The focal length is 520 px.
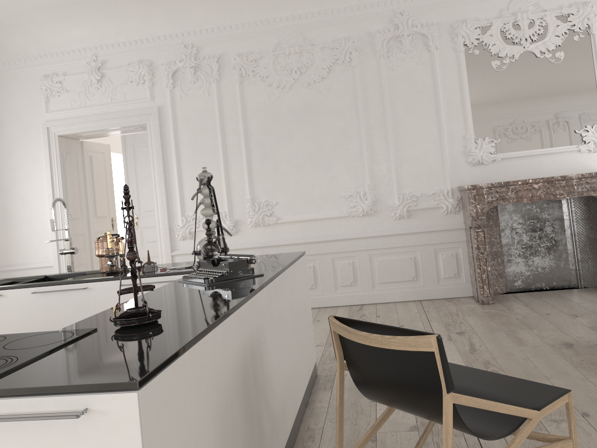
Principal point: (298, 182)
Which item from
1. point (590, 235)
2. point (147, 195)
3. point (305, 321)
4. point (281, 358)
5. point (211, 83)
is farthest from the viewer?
point (147, 195)

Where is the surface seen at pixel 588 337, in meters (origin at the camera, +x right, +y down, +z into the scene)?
(2.20, 1.17, 3.90)

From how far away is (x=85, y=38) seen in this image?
6486 millimetres

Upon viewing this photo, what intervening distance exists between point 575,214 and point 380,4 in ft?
10.5

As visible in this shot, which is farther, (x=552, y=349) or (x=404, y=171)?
(x=404, y=171)

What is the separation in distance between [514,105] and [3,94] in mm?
6319

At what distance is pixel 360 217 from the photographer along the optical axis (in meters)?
5.97

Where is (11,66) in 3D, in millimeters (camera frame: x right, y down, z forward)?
(-3706, -1506, 6665)

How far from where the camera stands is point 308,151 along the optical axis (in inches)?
239

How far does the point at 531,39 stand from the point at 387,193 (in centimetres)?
233

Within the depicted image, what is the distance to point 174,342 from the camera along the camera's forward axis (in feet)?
4.69

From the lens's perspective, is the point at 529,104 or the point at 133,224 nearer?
the point at 133,224

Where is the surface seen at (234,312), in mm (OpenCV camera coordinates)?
(-233, 469, 1866)

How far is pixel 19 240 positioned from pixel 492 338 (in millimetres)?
5728

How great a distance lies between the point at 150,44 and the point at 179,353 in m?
5.70

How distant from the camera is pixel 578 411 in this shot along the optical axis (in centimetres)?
270

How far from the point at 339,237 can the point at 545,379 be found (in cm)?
304

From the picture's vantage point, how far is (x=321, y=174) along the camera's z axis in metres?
6.05

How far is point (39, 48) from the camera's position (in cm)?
659

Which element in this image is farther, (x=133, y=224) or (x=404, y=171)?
(x=404, y=171)

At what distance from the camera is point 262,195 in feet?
20.2

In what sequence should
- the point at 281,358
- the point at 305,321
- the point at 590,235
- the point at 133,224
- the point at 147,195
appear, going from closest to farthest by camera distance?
the point at 133,224, the point at 281,358, the point at 305,321, the point at 590,235, the point at 147,195

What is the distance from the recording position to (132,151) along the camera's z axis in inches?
276
